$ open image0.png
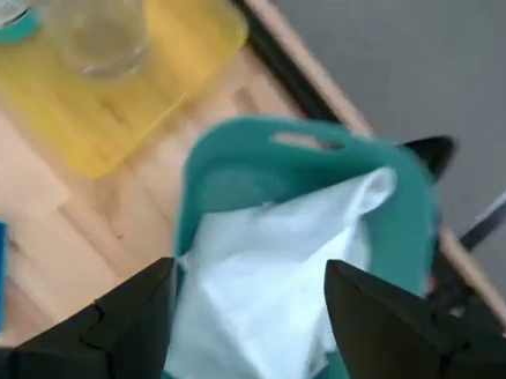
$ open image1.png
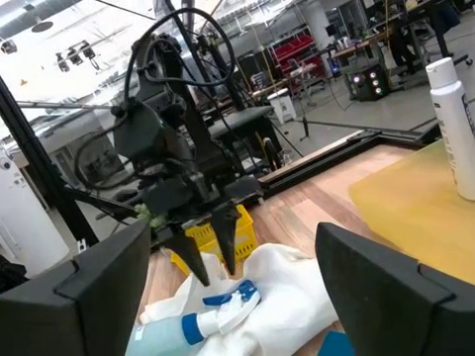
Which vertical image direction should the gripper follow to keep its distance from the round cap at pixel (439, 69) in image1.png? down
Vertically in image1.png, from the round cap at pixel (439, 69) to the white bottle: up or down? down
